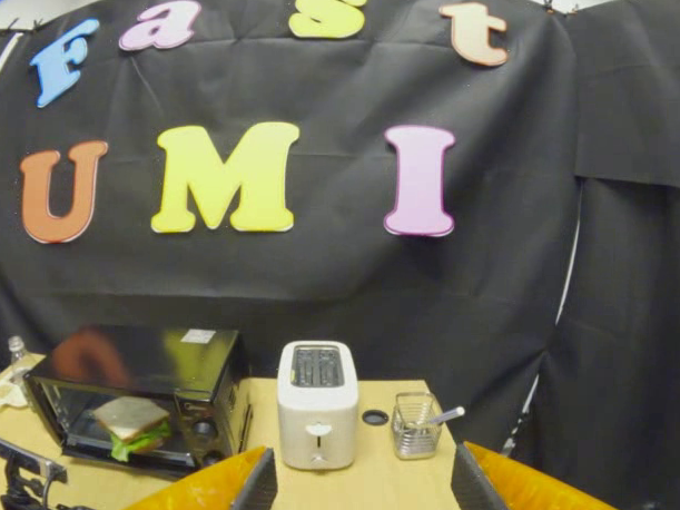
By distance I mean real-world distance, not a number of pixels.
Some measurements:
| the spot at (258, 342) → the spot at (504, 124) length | 90 cm |
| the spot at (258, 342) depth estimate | 85 cm |
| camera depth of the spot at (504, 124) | 81 cm |
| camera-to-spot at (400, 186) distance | 83 cm |
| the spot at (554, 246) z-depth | 83 cm |
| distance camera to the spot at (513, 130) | 82 cm |
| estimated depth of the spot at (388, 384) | 74 cm |
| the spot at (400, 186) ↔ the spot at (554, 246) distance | 45 cm |
